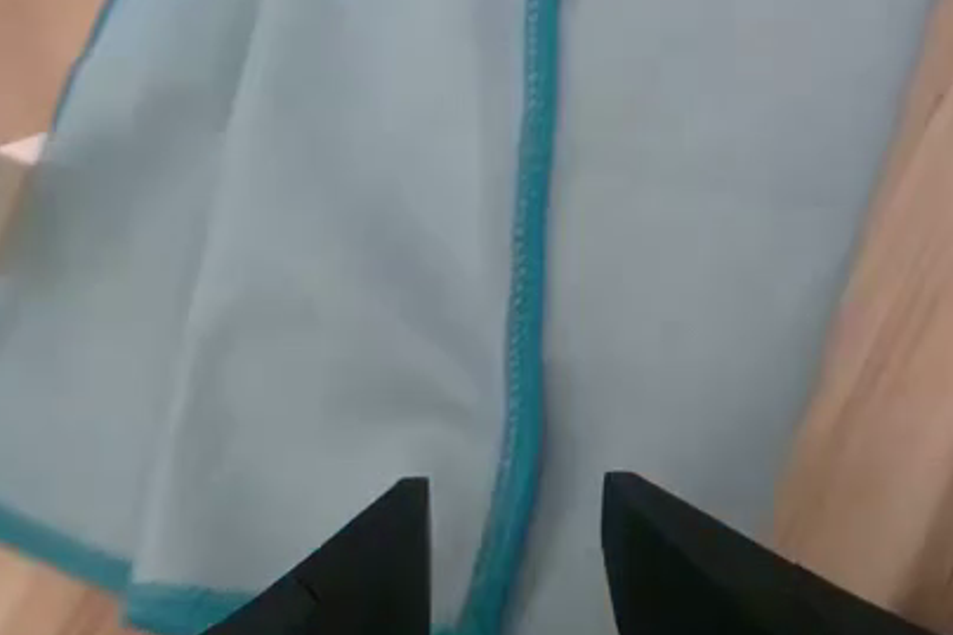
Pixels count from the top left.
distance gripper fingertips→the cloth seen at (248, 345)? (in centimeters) 6.6
